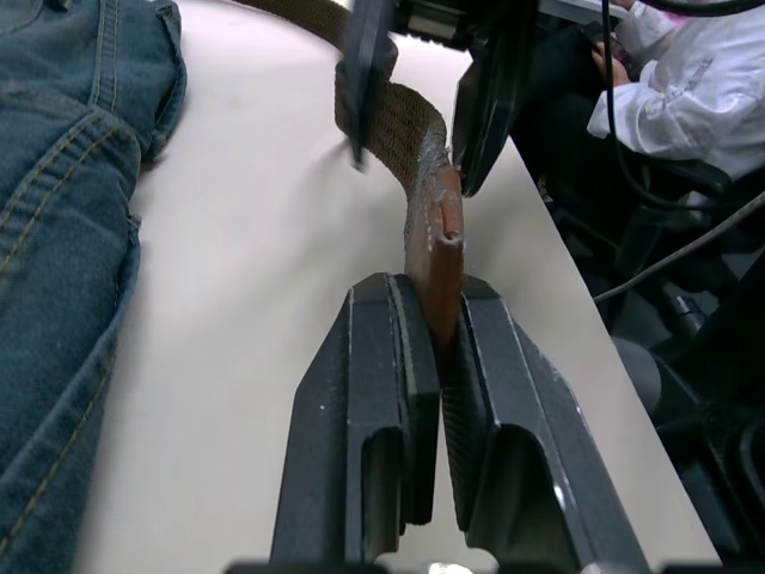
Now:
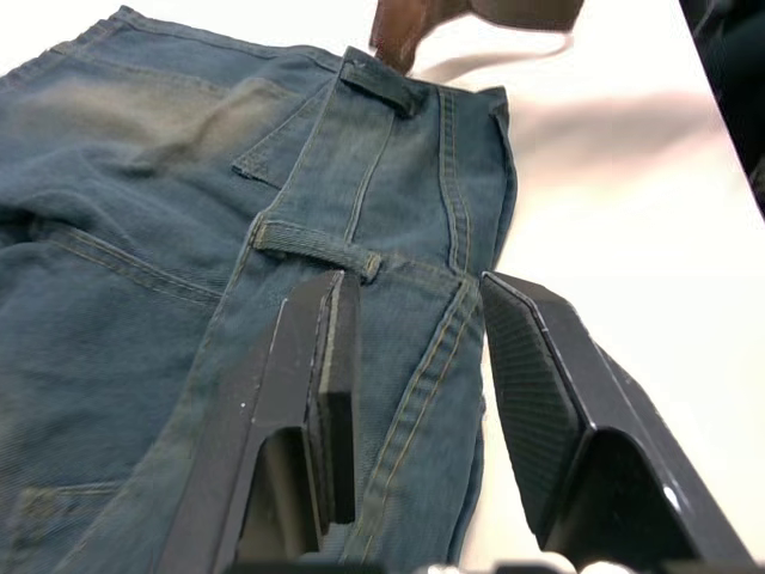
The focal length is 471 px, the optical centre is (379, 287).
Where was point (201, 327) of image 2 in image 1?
out of view
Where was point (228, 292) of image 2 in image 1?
out of view
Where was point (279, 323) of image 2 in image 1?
on the gripper
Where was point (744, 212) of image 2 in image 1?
[559, 262]
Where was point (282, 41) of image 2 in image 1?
out of view
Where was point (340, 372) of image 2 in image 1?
on the gripper
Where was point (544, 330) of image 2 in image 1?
on the gripper
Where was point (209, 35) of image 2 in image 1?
out of view
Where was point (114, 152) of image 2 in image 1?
out of view
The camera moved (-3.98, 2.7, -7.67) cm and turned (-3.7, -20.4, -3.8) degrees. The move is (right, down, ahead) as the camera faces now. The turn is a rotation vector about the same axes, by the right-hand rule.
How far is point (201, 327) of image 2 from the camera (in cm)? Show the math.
In image 1: out of view, so can't triangulate
Depth by eye ≈ 21.0 cm
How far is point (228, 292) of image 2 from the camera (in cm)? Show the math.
In image 1: out of view, so can't triangulate
Depth by eye ≈ 22.1 cm
